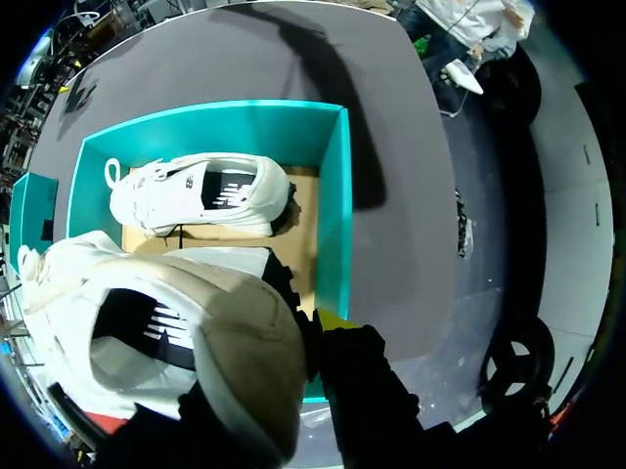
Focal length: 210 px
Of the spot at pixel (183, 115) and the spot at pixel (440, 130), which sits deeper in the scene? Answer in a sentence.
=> Of the spot at pixel (183, 115) and the spot at pixel (440, 130), the one farther from the camera is the spot at pixel (440, 130).
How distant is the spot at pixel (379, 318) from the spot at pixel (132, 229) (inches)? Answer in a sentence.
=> A string stretched from the spot at pixel (132, 229) to the spot at pixel (379, 318) would measure 18.0 in.
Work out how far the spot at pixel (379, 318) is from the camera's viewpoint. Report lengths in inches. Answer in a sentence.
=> The spot at pixel (379, 318) lies at roughly 12.3 in from the camera.
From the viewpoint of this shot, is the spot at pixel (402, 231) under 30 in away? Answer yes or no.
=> Yes
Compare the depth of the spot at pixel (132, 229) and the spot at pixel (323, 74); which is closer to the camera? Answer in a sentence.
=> Between the spot at pixel (132, 229) and the spot at pixel (323, 74), the one that comes first in depth is the spot at pixel (132, 229).
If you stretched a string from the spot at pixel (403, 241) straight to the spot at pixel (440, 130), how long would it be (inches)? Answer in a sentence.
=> The spot at pixel (403, 241) and the spot at pixel (440, 130) are 10.7 in apart.
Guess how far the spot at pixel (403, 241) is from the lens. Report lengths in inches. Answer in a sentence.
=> The spot at pixel (403, 241) is at a depth of 12.6 in.
